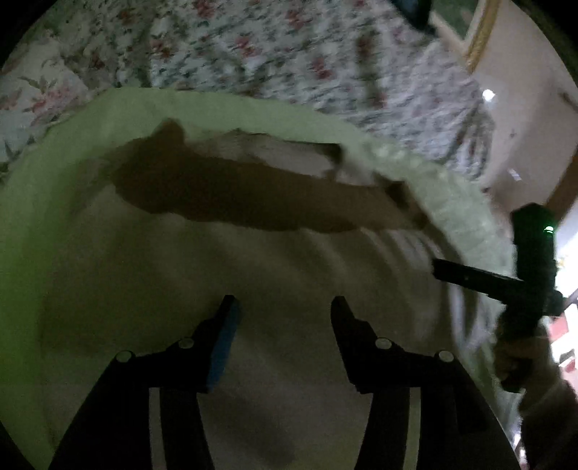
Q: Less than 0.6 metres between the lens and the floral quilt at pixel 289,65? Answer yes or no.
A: Yes.
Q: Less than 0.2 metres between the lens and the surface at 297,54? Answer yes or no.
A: No.
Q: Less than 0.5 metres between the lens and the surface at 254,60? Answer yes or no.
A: Yes.
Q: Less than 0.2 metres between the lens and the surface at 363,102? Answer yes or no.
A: No.
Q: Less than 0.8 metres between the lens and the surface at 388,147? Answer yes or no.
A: Yes.
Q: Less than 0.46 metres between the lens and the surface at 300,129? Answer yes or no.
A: Yes.
